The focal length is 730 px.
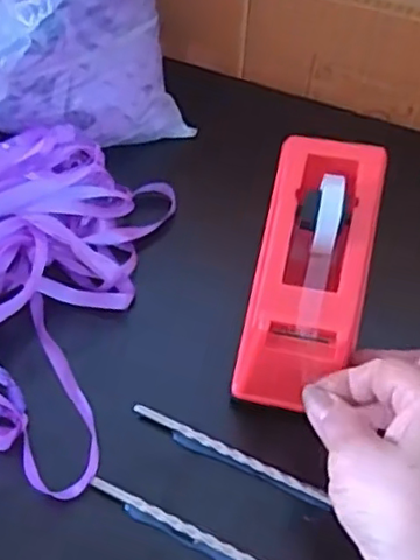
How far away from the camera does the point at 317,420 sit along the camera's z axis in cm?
34.7

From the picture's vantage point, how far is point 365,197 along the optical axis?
1.374 feet

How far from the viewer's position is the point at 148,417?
15.48 inches

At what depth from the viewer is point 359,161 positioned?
43.5cm

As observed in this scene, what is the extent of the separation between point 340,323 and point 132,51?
0.876ft

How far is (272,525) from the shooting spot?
0.358 m

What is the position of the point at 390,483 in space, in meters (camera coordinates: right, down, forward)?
(0.070, 0.080, 0.286)

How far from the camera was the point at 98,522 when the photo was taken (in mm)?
355

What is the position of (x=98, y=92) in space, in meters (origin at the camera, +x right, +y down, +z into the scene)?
(-0.078, -0.126, 0.508)

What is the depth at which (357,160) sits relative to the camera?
0.435 metres

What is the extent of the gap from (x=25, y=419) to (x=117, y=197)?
6.59 inches

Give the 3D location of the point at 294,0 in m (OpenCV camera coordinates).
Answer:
(0.058, -0.199, 0.561)

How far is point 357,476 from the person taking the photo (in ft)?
0.978

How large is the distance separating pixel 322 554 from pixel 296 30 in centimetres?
38.7

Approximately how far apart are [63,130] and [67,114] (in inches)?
0.85

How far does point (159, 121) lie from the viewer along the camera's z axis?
54.2cm
